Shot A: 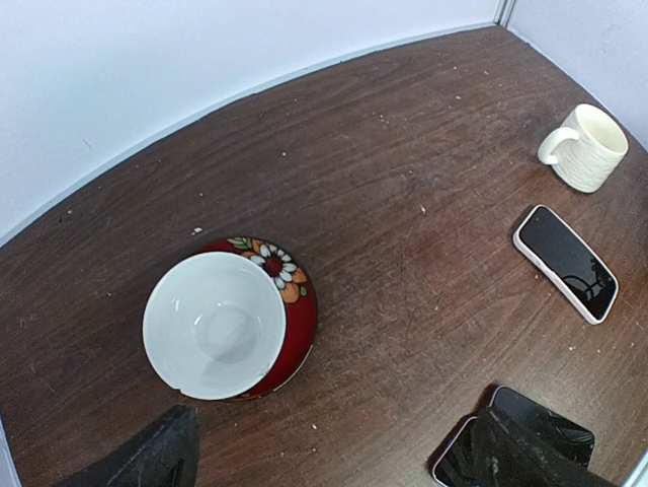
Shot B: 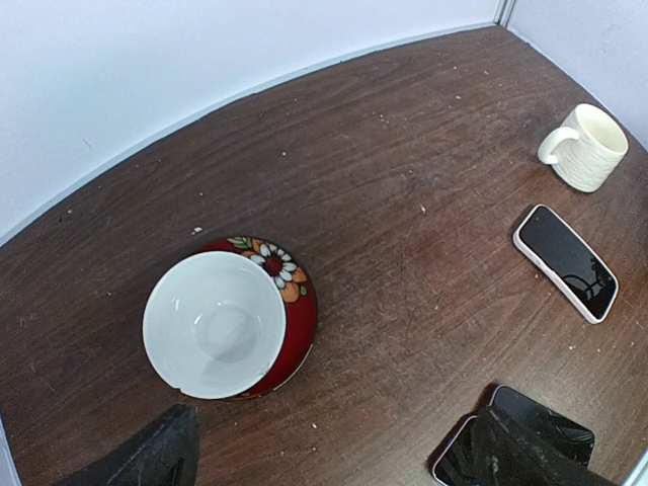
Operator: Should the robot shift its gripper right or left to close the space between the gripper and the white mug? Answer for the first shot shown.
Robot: Right
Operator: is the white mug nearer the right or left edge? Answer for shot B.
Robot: Right
